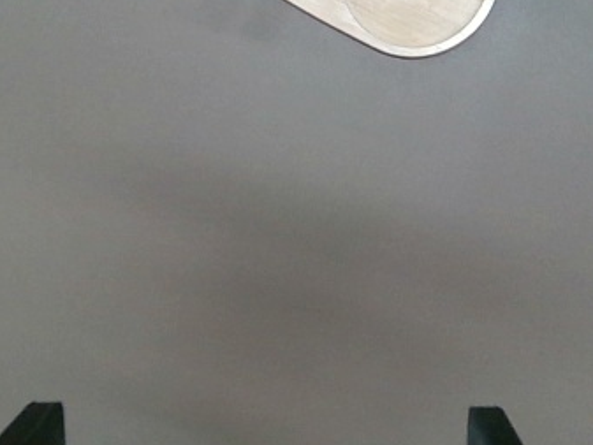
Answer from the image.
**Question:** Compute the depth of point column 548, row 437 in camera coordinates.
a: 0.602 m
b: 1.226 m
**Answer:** a

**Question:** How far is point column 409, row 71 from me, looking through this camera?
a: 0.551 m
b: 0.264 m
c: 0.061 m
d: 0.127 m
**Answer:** a

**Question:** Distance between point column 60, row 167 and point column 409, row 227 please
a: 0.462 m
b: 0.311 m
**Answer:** b

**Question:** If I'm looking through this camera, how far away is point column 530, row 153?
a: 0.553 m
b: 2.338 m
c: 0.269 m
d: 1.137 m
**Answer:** a

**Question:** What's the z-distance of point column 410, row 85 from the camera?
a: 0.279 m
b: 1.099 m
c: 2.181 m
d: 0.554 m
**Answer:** d

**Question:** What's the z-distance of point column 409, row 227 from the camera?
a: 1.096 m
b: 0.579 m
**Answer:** b

